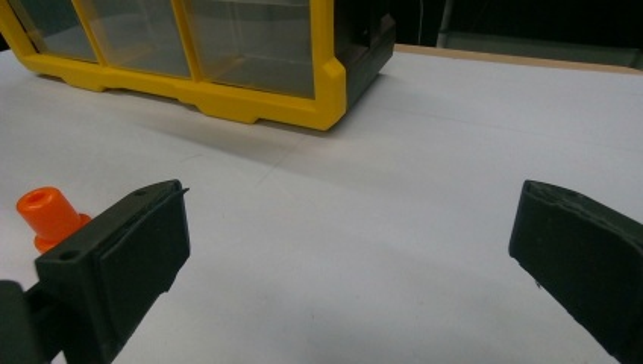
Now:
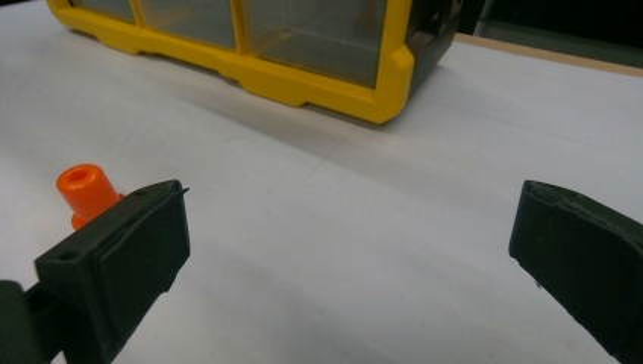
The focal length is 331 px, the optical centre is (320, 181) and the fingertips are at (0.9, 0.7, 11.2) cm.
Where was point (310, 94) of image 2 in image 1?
[260, 111]
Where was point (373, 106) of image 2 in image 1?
[316, 115]
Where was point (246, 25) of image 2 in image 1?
[198, 54]
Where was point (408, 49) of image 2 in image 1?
[338, 60]
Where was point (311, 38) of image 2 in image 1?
[263, 61]
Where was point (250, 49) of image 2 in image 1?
[204, 75]
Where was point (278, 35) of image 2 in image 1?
[231, 61]
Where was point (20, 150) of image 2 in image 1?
out of view
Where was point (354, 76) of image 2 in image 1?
[299, 90]
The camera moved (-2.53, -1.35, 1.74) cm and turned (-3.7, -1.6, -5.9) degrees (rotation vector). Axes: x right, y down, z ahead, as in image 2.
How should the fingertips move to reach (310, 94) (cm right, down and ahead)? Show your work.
In image 1: (260, 111)
Lens distortion: small
Corrected for the turn = (260, 111) rotated by (3.7, 1.6, 5.9) degrees = (277, 83)
Parallax in x = 277 - 310 = -33 px
Pixels from centre = 277 - 320 = -43 px
Depth = (focal length * move right - pixels from centre * move ahead) / parallax = (331 * (-2.53) - (-43) * 1.74) / (-33) = (-837.43 - (-74.82)) / (-33) = -762.61 / (-33) = 23.1 cm
Right of the camera = (x - centre x) * depth / focal length = (310 - 320) * 23.1 / 331 = -0.7 cm
Down from the camera = (y - centre y) * depth / focal length = (94 - 181) * 23.1 / 331 = -6.1 cm
From the fingertips = (right, down, depth) - fingertips = (-0.7, -6.1, 23.1) - (0.9, 0.7, 11.2) = (-1.6, -6.8, 11.9) cm
Between the fingers? no
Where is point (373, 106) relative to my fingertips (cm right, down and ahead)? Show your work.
In image 1: (316, 115)
Lens distortion: small
Corrected for the turn = (316, 115) rotated by (3.7, 1.6, 5.9) degrees = (333, 93)
Parallax in x = 333 - 373 = -40 px
Pixels from centre = 333 - 320 = 13 px
Depth = (focal length * move right - pixels from centre * move ahead) / parallax = (331 * (-2.53) - 13 * 1.74) / (-40) = (-837.43 - 22.62) / (-40) = -860.05 / (-40) = 21.5 cm
Right of the camera = (x - centre x) * depth / focal length = (373 - 320) * 21.5 / 331 = 3.4 cm
Down from the camera = (y - centre y) * depth / focal length = (106 - 181) * 21.5 / 331 = -4.9 cm
From the fingertips = (right, down, depth) - fingertips = (3.4, -4.9, 21.5) - (0.9, 0.7, 11.2) = (2.5, -5.6, 10.3) cm
Between the fingers? no
